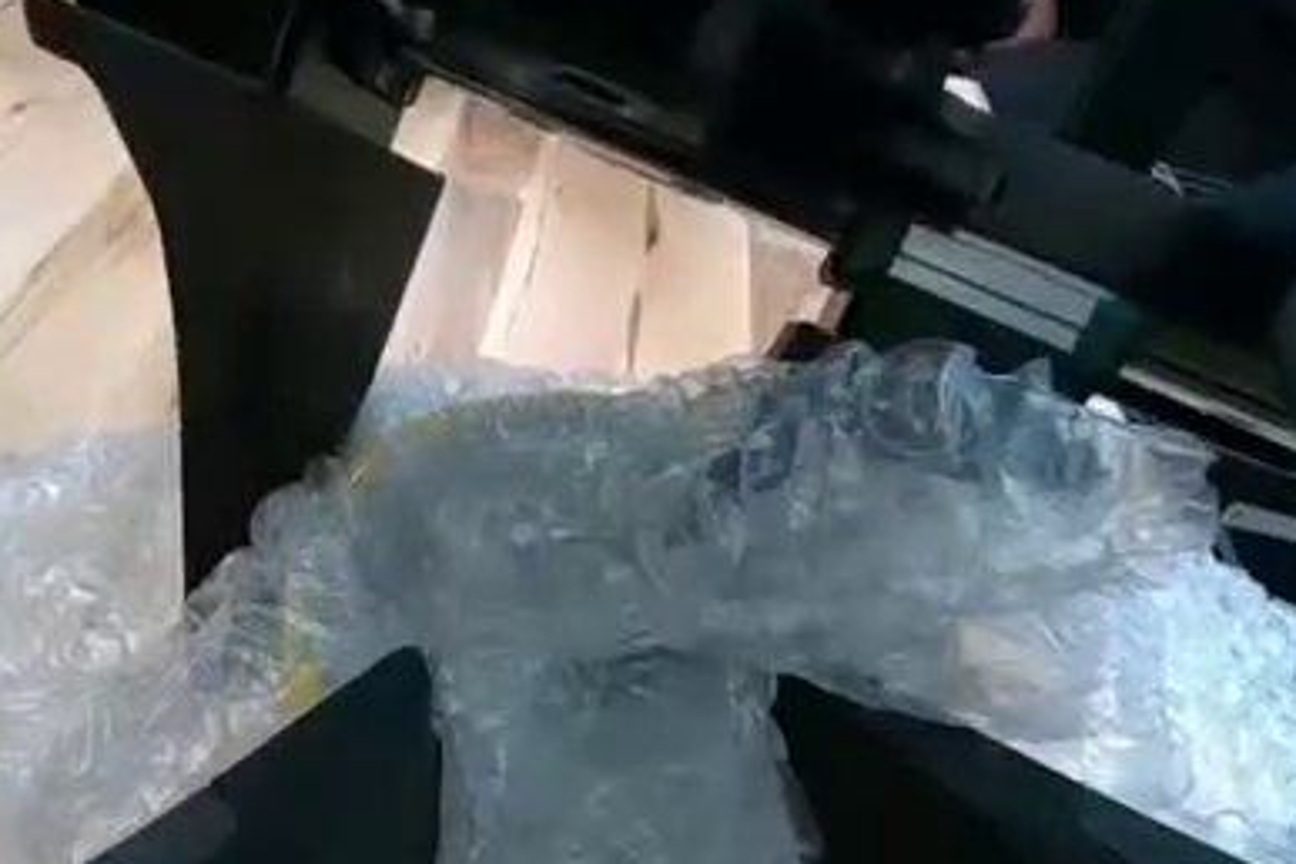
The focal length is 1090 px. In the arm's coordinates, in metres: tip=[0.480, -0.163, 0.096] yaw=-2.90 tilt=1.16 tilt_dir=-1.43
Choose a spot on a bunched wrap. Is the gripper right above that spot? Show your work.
Bunched wrap: pixel (594, 708)
Going straight down, the gripper lands at: (618, 708)
Error right in the picture ~ -0.004 m
Error up in the picture ~ -0.004 m
Picture right, in the arm's axes = (cos(yaw), sin(yaw)) = (cos(-2.90), sin(-2.90)) = (-0.971, -0.239)
Picture up, in the arm's axes = (-sin(yaw), cos(yaw)) = (0.239, -0.971)
Move = error right * picture right + error up * picture up = -0.004 * (-0.971, -0.239) + (-0.004) * (0.239, -0.971) = (0.003, 0.005) m
New position = tip + move = (0.480, -0.163) + (0.003, 0.005) = (0.483, -0.158) m
Length of the move = sqrt(0.003**2 + 0.005**2) = 0.006 m
Lined up (within 0.02 m)? 0.006 < 0.02, so yes
